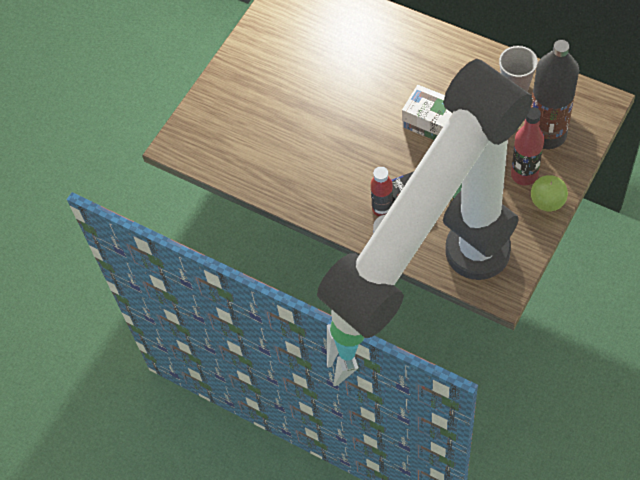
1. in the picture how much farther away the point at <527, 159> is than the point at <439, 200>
about 0.48 m
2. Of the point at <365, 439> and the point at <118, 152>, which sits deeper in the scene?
the point at <118, 152>
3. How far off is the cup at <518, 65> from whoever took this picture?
about 2.77 m
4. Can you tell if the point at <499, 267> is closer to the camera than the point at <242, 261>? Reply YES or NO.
YES
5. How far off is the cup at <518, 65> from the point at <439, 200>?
about 0.78 m
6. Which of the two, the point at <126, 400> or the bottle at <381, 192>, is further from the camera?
the point at <126, 400>
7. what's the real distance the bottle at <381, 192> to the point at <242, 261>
about 1.03 m
